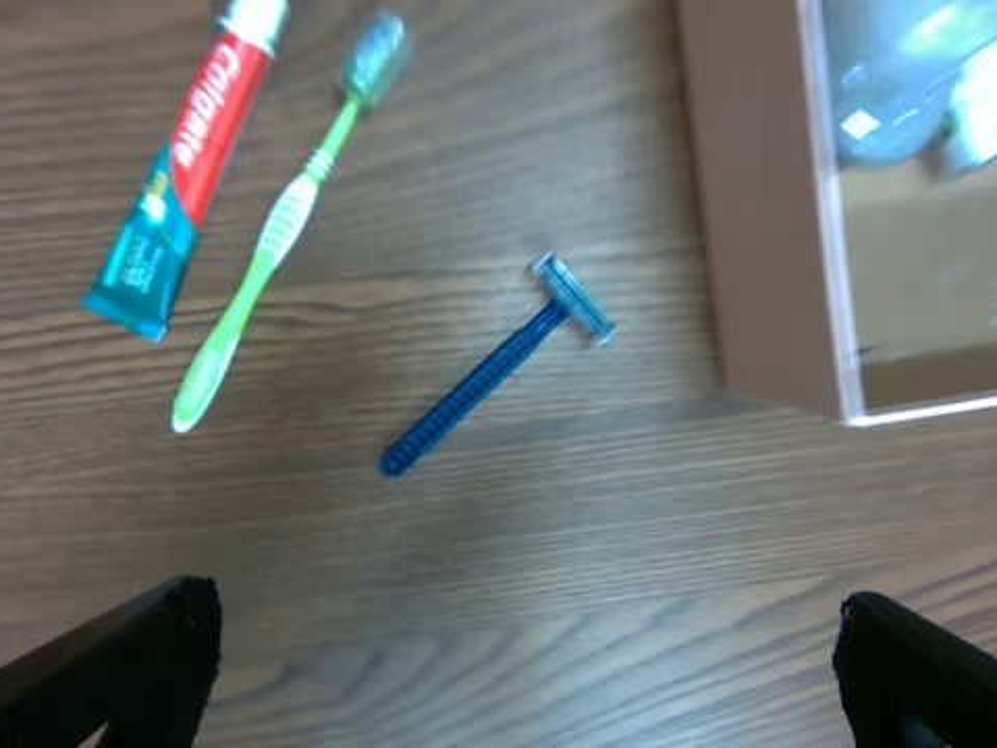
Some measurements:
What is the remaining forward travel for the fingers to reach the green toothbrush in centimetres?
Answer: 21.6
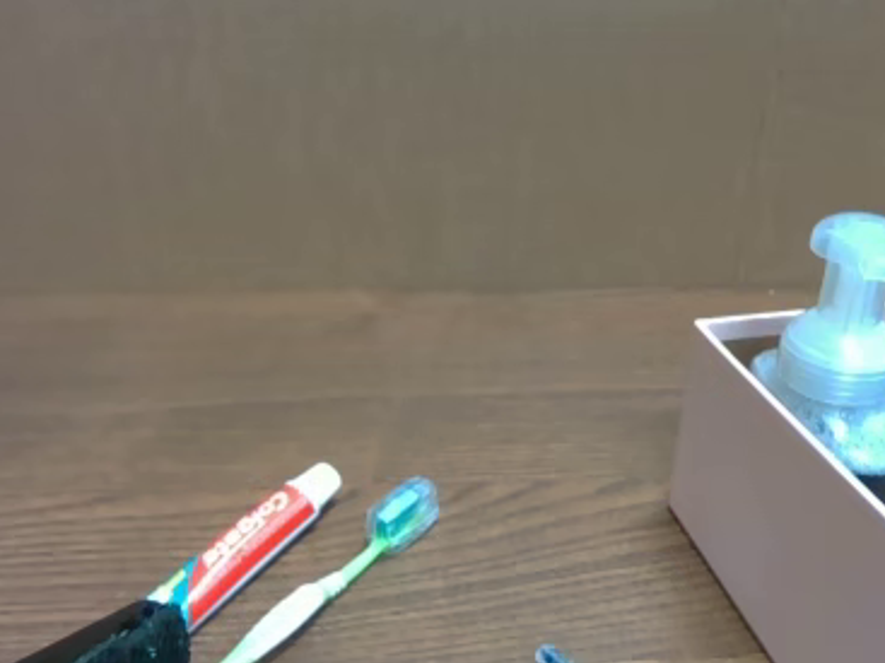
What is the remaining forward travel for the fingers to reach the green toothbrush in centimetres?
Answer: 21.6
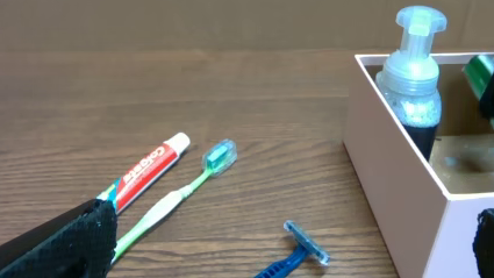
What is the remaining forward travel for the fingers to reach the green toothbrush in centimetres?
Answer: 21.6
